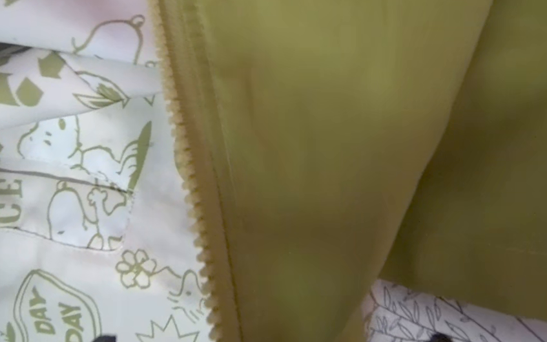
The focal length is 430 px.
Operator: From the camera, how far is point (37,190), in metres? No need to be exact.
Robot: 0.18 metres
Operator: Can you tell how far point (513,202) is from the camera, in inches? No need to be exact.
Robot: 5 inches
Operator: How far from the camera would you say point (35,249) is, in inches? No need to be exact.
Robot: 7 inches
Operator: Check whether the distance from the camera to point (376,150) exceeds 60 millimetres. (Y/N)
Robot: Y
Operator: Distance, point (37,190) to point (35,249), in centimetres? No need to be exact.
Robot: 2 centimetres
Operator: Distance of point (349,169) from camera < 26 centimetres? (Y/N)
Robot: Y
